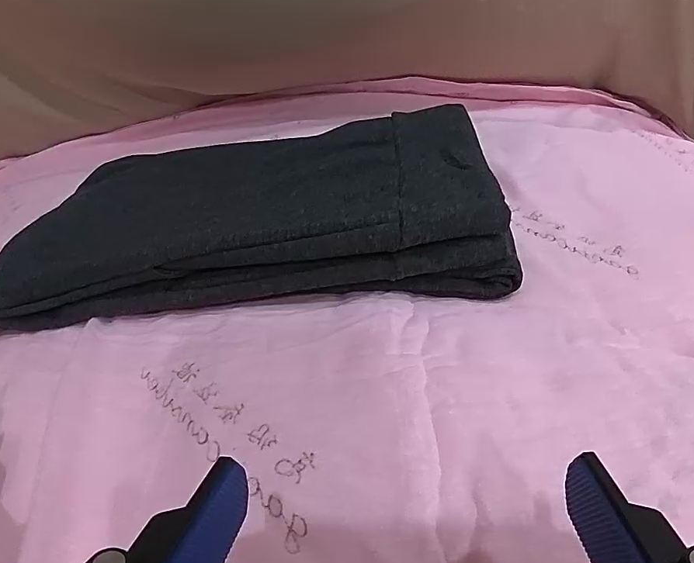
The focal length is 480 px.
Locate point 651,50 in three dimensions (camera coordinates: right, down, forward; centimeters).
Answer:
(23.4, -19.8, 29.8)

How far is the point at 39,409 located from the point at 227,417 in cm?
10.8

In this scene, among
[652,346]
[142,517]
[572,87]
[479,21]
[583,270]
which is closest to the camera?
[142,517]

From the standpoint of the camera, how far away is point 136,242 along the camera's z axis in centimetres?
24.9

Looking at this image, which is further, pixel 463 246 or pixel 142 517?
pixel 463 246

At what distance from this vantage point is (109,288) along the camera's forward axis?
244mm

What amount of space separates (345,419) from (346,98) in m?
0.300

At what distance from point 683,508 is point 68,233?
1.170ft

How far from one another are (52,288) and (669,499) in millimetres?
321

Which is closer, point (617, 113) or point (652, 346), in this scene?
point (652, 346)

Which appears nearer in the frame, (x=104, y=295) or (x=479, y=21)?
(x=104, y=295)

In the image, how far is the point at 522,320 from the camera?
21.7cm

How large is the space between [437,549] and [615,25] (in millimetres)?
366

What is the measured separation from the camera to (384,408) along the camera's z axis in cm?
18.6

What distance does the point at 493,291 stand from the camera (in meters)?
0.228

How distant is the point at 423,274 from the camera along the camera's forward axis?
23.1cm

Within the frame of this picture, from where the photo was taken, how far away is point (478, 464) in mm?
160

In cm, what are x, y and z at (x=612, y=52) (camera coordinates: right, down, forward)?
(20.1, -19.1, 30.9)

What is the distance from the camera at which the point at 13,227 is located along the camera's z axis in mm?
386

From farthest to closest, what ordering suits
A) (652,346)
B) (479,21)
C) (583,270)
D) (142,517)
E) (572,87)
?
(572,87) → (479,21) → (583,270) → (652,346) → (142,517)

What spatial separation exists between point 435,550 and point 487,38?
0.331 m

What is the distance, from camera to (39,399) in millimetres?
207

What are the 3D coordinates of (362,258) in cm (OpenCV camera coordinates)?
(0.8, -1.1, 23.4)
